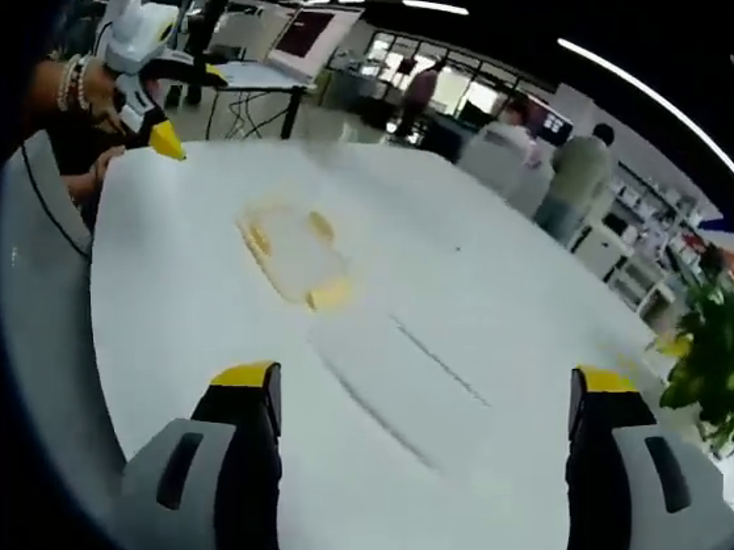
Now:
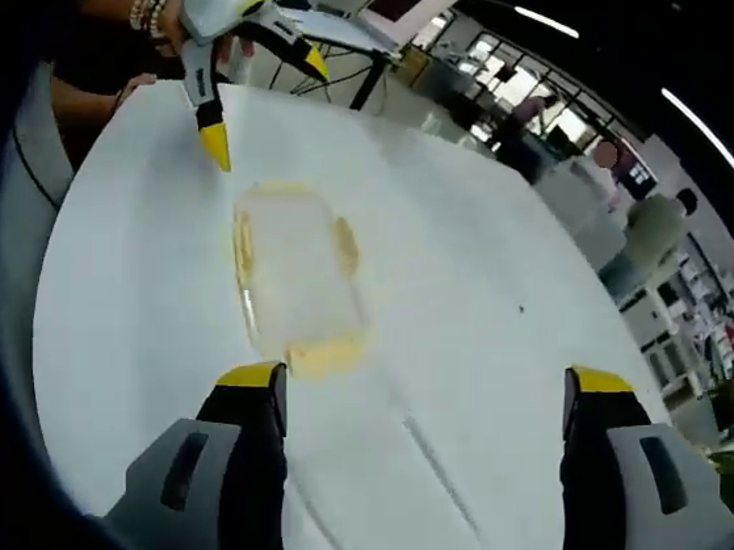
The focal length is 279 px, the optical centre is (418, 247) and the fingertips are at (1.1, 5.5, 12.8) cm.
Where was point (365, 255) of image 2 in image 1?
[338, 231]
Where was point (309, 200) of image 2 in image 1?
[284, 206]
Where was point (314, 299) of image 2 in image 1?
[314, 263]
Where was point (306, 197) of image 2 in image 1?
[282, 205]
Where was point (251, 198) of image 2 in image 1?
[244, 213]
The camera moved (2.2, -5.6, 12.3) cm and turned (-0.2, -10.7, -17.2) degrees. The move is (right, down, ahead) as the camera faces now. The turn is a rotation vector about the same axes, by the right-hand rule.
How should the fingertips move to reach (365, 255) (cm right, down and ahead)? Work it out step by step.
Same point in image 1: (338, 231)
Lens distortion: small
Without the rotation = (338, 231) rotated by (0.2, 10.7, 17.2) degrees = (399, 216)
Shift in y = 216 − 255 = -39 px
Pixels from centre = 216 − 247 = -31 px
Depth = (focal length × move down − pixels from centre × move ahead) / shift = (279 × (-5.6) − (-31) × 12.3) / (-39) = (-1562.4 − (-381.3)) / (-39) = -1181.1 / (-39) = 30.3 cm
Right of the camera = (x − centre x) × depth / focal length = (365 − 418) × 30.3 / 279 = -5.8 cm
Down from the camera = (y − centre y) × depth / focal length = (255 − 247) × 30.3 / 279 = 0.9 cm
From the fingertips = (right, down, depth) − fingertips = (-5.8, 0.9, 30.3) − (1.1, 5.5, 12.8) = (-6.9, -4.6, 17.5) cm
Is that point where the fingertips would close? no
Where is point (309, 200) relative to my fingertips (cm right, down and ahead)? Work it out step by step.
Same point in image 1: (284, 206)
Lens distortion: too large to triangulate
Estimated depth ≈ 30.3 cm
Right of the camera ≈ -12.7 cm
Down from the camera ≈ -5.5 cm
From the fingertips = (right, down, depth) − fingertips = (-12.7, -5.5, 30.3) − (1.1, 5.5, 12.8) = (-13.8, -11.0, 17.5) cm
Is that point where the fingertips would close? no
